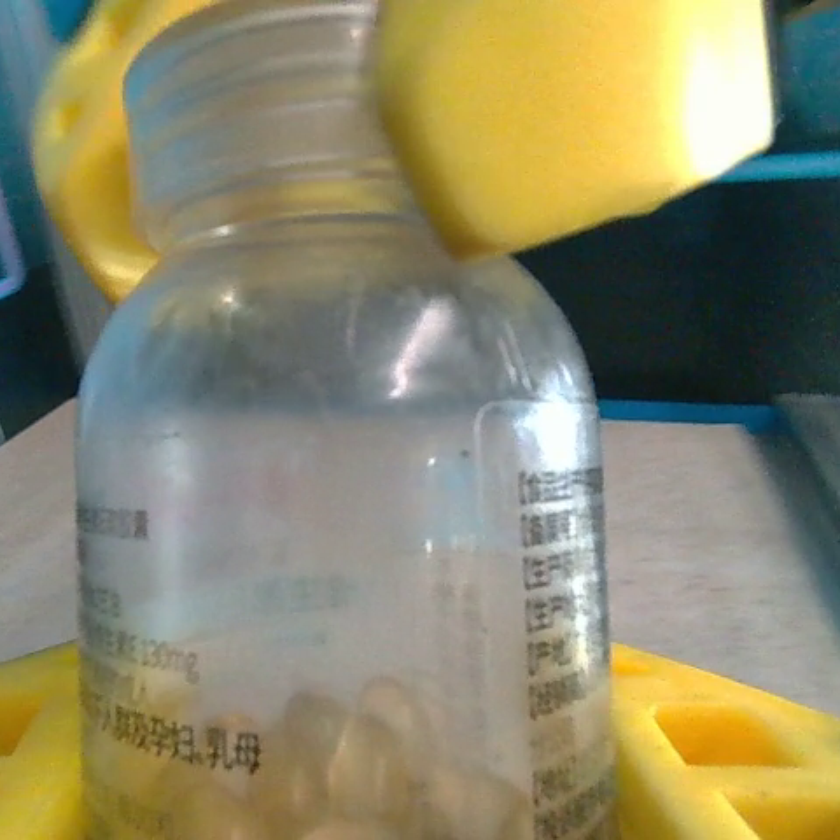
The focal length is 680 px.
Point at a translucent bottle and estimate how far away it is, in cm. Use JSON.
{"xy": [345, 620], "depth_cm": 5.1}
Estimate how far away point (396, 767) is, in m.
0.050
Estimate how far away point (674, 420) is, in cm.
63.0
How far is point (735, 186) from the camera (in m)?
0.563
